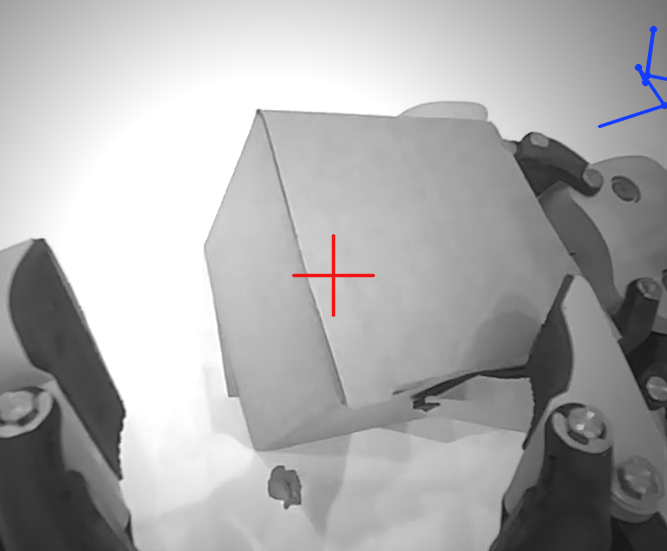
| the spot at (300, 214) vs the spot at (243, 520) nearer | the spot at (300, 214) |
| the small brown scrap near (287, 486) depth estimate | 17.7 centimetres |
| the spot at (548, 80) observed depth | 34.4 centimetres |
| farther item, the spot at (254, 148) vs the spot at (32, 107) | the spot at (32, 107) |
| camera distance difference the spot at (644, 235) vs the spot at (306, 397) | 5.9 centimetres |
